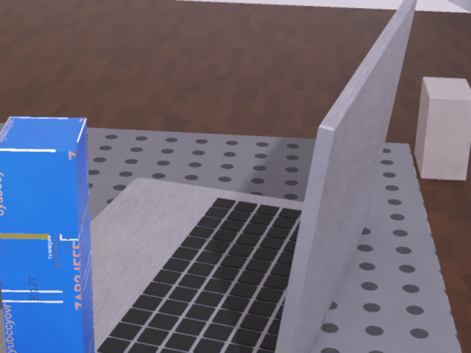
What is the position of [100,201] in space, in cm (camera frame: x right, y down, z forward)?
(-11.7, 2.1, 84.6)

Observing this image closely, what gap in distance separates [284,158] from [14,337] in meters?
0.483

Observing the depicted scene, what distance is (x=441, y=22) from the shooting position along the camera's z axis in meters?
4.771

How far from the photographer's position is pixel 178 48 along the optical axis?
4.235 m

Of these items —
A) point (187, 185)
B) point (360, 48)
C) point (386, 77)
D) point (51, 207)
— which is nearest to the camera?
point (51, 207)

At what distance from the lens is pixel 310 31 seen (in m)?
4.541

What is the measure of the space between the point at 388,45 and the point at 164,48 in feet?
12.042

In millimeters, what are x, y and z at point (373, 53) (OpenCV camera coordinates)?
(83, -74, 587)

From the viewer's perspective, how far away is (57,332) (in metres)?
0.501

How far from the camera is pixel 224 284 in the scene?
0.694 meters

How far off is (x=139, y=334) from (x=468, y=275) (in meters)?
1.924

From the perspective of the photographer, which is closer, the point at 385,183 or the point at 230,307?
the point at 230,307

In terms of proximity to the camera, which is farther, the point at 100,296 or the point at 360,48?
the point at 360,48

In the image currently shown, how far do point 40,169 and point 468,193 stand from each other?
2563 mm

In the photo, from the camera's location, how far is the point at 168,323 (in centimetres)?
64.5

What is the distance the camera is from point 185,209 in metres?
0.807

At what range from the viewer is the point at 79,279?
48.9 cm

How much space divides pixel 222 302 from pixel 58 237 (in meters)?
0.216

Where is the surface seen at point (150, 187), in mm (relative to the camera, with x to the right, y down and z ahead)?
(-73, 9, 847)

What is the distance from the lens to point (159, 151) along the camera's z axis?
3.129ft

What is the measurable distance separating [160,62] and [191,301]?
3413 millimetres

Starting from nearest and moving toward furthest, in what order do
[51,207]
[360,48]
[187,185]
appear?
[51,207], [187,185], [360,48]
